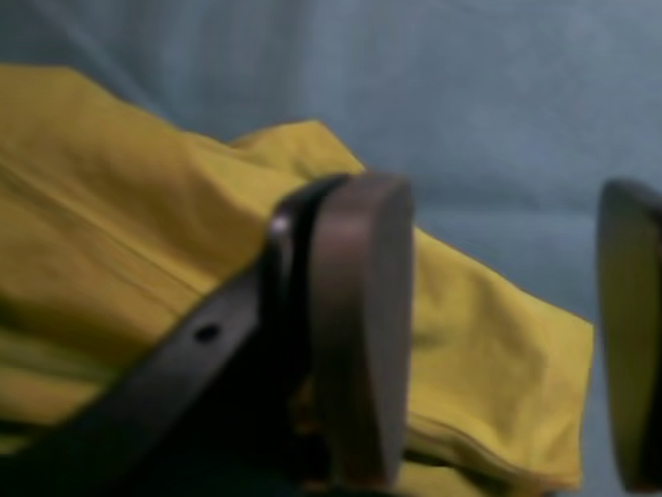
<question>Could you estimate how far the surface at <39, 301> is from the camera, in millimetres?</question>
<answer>271</answer>
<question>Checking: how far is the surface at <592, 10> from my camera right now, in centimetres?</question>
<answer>30.1</answer>
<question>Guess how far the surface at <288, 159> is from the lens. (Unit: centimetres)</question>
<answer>28.4</answer>
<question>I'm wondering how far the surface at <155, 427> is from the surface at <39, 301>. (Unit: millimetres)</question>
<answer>215</answer>
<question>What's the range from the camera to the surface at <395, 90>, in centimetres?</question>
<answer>32.0</answer>
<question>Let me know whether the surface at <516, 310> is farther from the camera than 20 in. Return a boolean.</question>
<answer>False</answer>
